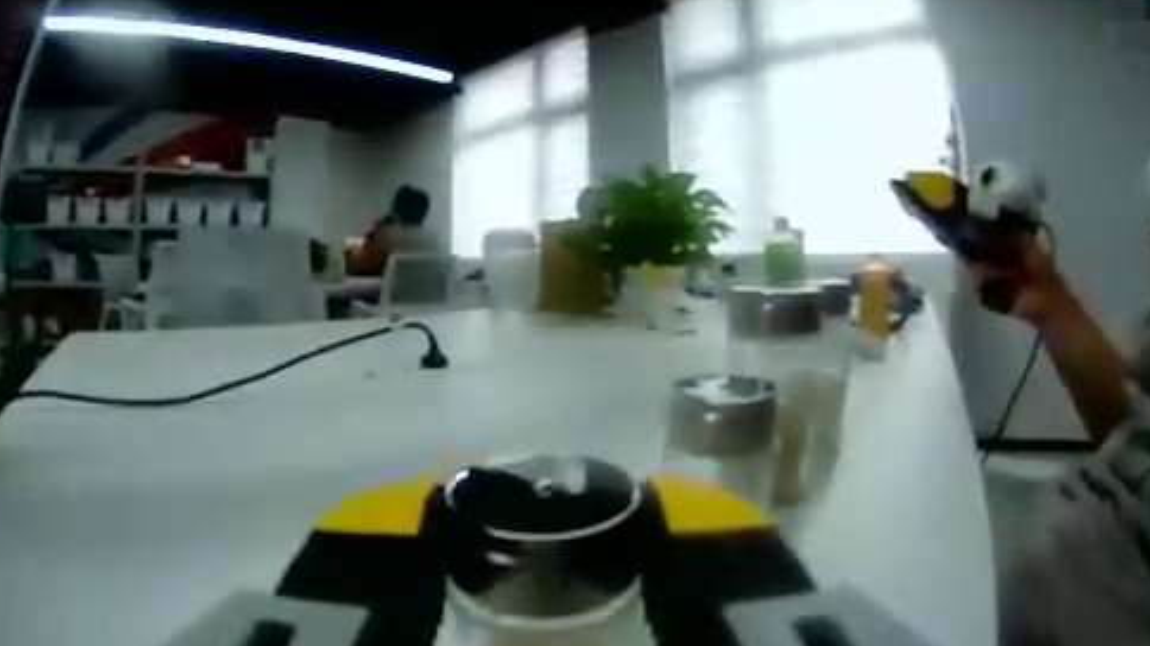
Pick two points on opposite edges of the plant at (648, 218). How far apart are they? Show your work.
True size ≈ 32.9 cm
Endpoints: (590, 226), (725, 209)
Size in pixels = √((725 - 590)² + (226 - 209)²) = 136 px
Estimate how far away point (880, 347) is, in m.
0.60
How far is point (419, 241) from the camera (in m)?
2.91
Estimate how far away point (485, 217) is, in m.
4.35
